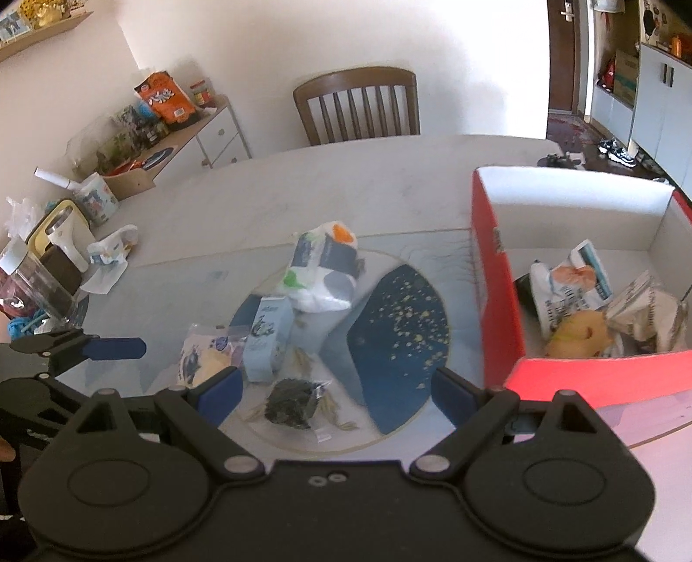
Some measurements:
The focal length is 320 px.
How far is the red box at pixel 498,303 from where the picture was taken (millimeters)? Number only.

223

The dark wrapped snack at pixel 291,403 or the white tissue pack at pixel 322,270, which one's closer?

dark wrapped snack

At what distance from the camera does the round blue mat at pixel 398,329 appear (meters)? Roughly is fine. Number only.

0.32

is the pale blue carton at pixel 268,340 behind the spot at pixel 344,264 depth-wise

no

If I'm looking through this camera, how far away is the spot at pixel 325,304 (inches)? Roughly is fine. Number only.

13

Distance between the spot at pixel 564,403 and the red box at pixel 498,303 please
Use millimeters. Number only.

160

